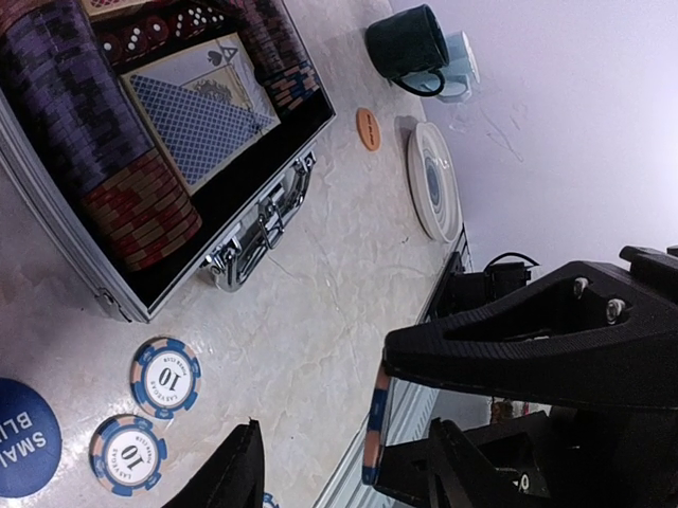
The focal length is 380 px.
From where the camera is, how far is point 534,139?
61.0 centimetres

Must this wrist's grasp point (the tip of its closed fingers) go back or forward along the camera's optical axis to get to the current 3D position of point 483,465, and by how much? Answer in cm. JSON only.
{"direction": "back", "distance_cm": 2.8}

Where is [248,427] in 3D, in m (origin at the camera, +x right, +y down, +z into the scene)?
(-0.024, 0.045, 0.088)

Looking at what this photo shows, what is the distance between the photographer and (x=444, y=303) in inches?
20.67

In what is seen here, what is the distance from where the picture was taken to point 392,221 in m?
0.422

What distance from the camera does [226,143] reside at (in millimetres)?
179

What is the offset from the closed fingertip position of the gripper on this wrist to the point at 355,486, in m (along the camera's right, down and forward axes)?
(0.012, 0.152, 0.191)

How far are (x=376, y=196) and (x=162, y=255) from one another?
0.956 feet

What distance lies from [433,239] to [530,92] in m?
0.341

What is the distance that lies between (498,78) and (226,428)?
2.234 ft

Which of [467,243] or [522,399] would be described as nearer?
[522,399]

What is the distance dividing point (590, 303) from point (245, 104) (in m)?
0.189

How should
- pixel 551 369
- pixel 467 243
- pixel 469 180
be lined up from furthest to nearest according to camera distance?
pixel 467 243, pixel 469 180, pixel 551 369

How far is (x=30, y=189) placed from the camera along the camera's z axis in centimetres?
10.1

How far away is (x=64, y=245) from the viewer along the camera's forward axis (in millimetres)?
117

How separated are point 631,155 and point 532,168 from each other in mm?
207

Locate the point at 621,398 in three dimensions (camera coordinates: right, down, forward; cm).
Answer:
(6.6, 3.4, 6.6)

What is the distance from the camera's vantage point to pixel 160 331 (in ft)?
0.534

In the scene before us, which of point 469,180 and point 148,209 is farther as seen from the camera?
point 469,180

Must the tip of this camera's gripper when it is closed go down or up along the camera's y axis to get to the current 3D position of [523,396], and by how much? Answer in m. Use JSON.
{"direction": "up", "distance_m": 0.018}

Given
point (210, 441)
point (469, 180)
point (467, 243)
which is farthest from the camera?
point (467, 243)

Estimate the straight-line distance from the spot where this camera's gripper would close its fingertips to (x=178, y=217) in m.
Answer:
0.096

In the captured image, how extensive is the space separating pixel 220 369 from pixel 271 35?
0.197m

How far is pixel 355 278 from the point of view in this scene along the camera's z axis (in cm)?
33.2

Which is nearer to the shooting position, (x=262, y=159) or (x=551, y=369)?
(x=551, y=369)

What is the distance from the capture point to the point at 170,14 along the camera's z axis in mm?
151

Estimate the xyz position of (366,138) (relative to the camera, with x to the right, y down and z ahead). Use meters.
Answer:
(0.027, -0.121, 0.376)
